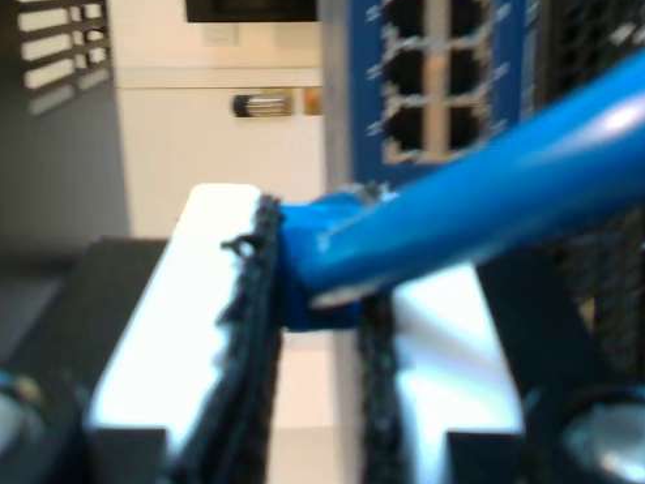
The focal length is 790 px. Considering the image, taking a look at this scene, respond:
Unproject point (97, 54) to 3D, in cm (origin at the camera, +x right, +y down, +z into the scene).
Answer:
(-14.7, -12.3, 52.2)

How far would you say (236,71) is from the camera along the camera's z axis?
277.5 cm

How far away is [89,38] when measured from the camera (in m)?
0.51

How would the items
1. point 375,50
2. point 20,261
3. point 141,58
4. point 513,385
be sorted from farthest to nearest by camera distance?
point 141,58
point 20,261
point 375,50
point 513,385

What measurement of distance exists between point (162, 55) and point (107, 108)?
2.30 meters

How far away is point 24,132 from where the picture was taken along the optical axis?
39.5 centimetres

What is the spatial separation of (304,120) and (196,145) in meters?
0.40

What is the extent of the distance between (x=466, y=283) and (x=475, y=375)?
1.7cm

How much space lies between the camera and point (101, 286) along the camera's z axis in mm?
85

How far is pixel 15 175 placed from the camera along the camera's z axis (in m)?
0.38

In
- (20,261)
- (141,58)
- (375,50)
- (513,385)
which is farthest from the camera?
(141,58)

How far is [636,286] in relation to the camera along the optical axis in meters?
0.21

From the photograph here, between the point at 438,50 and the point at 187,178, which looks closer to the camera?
the point at 438,50

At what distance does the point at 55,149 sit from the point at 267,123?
2442 mm

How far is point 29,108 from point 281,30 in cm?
240.4

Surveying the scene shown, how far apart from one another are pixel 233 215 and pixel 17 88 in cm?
32.4

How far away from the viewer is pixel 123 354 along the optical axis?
0.244 ft

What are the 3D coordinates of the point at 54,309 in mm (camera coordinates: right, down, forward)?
(-27, 7, 82)

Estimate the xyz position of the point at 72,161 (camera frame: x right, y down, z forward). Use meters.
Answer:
(-0.147, -0.048, 0.472)

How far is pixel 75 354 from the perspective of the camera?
7.5cm

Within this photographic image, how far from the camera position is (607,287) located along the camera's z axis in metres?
0.21

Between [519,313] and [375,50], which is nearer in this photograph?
[519,313]

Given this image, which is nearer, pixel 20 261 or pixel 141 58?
pixel 20 261
